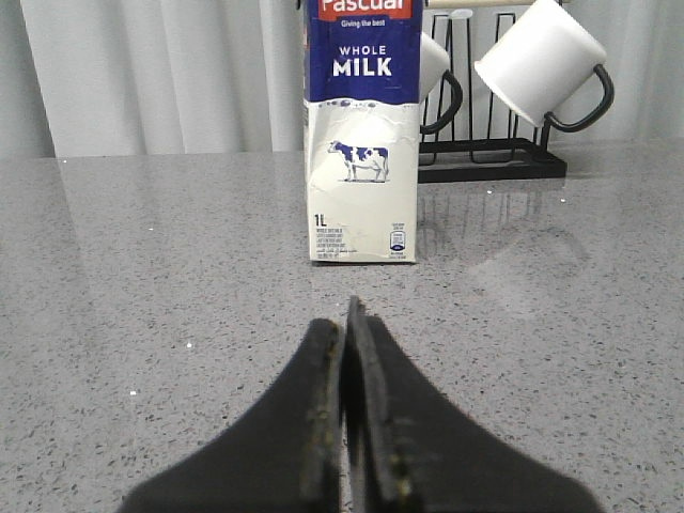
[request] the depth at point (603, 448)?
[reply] Roughly 21.0 centimeters from the viewpoint.
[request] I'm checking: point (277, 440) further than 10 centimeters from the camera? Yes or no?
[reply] no
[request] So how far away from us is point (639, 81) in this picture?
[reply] Close to 67.5 centimeters.
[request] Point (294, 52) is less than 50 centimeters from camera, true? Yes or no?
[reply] no
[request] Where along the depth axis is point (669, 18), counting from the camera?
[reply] Its depth is about 64.6 centimeters.
